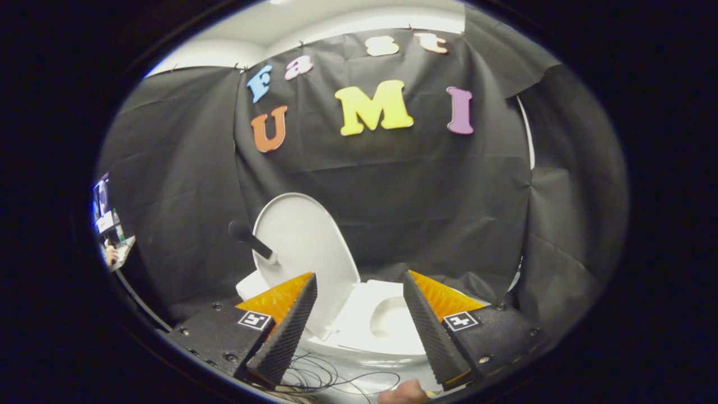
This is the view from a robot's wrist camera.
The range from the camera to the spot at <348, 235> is 46in.
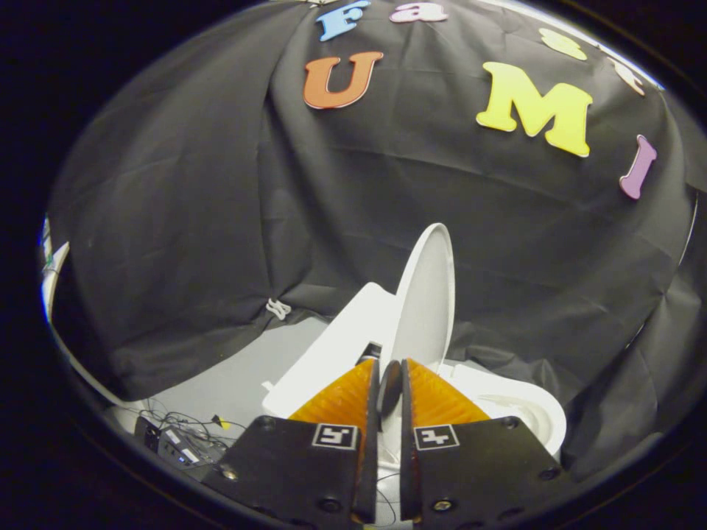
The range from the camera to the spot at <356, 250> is 42in.
